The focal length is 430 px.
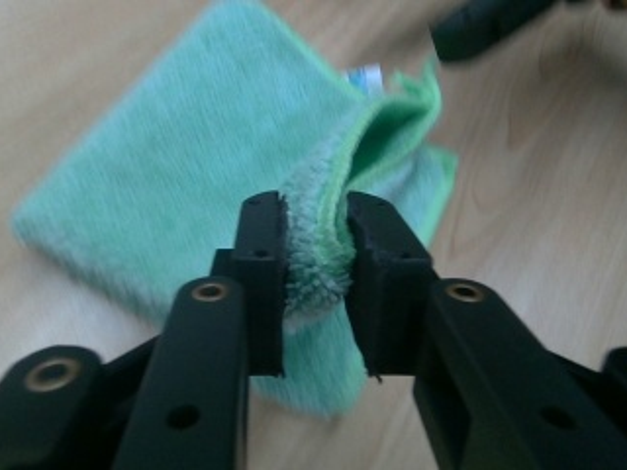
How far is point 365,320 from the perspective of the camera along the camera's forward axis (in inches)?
3.60

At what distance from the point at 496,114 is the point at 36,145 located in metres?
0.208

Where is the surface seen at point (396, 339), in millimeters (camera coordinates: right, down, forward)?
(16, 21, 86)

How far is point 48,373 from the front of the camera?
0.058 m

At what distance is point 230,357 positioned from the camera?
0.201ft

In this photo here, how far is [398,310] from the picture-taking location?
84mm

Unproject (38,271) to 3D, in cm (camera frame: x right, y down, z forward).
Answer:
(-9.5, 1.2, 14.0)

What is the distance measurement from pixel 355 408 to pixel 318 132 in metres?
0.110

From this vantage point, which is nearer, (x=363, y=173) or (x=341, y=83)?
(x=363, y=173)

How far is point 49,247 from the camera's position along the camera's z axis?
5.45 inches

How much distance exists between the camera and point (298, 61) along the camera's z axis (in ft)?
0.606

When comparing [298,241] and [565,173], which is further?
[565,173]

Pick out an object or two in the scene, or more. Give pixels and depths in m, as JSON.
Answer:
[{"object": "cloth", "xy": [204, 147], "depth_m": 0.166}]

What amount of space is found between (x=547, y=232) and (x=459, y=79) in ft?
0.285

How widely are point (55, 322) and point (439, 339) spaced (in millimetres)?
125

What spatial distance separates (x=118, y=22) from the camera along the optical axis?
0.595 ft

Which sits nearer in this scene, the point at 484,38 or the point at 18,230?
the point at 18,230

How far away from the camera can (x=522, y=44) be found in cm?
24.1
